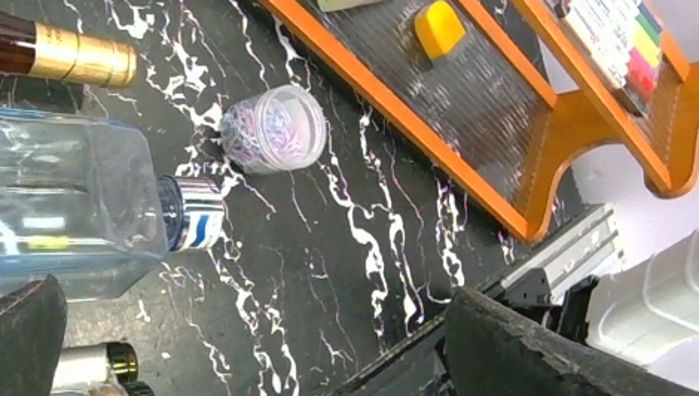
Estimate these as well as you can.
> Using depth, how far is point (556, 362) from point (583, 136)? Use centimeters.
about 68.0 centimeters
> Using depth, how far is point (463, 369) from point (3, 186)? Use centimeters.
about 16.2 centimeters
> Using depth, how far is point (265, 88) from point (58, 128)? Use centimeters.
about 28.9 centimeters
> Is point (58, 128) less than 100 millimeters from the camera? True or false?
false
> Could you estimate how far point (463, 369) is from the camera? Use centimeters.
about 13.7 centimeters
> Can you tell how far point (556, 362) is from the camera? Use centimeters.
about 9.9 centimeters
